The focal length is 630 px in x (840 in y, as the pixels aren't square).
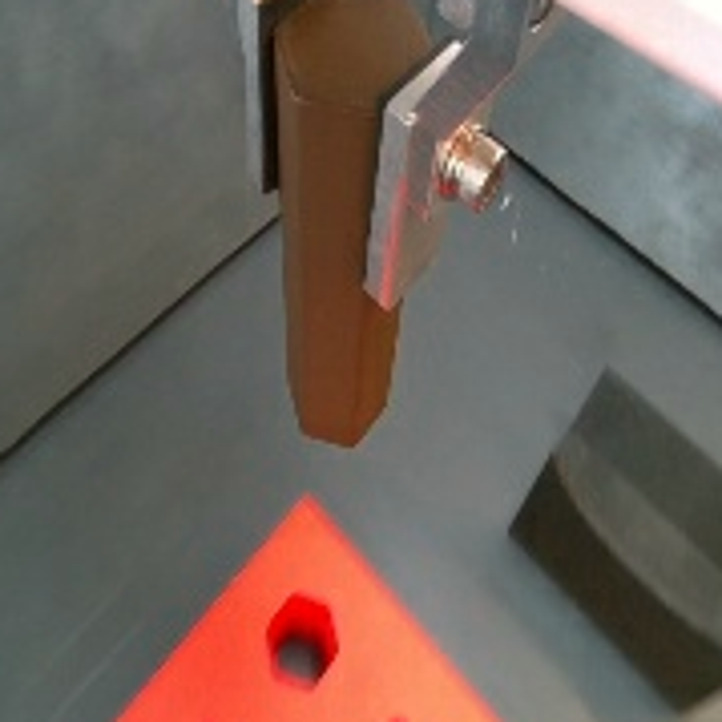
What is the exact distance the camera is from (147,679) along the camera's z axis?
343 millimetres

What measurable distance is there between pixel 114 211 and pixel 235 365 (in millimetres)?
115

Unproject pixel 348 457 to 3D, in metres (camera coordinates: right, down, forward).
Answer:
(-0.009, 0.048, 0.423)

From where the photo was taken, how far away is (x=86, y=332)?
1.345 feet

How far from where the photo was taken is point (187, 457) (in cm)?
40.6

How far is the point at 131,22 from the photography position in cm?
41.5

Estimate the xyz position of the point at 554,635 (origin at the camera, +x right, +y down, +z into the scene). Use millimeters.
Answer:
(114, 122, 389)

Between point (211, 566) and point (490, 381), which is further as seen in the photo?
point (490, 381)

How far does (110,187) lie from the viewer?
0.413 metres

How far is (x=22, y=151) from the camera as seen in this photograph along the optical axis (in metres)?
0.375

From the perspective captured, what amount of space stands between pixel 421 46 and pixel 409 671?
250 millimetres

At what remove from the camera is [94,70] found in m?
0.401

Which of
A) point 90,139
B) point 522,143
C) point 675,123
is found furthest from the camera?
point 522,143

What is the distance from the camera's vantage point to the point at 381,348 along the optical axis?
178mm

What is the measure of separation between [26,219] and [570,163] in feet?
1.434

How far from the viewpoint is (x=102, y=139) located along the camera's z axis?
1.336 ft

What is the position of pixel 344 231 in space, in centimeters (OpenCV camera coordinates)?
(-0.4, -2.2, 14.2)

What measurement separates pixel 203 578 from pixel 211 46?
0.286 m

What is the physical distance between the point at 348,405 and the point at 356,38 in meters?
0.083

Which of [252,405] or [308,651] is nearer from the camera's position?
[308,651]

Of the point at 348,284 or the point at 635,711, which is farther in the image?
the point at 635,711

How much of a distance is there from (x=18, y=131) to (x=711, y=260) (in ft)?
1.670

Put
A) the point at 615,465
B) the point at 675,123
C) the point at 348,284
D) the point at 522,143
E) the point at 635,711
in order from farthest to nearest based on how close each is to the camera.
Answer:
the point at 522,143
the point at 675,123
the point at 615,465
the point at 635,711
the point at 348,284
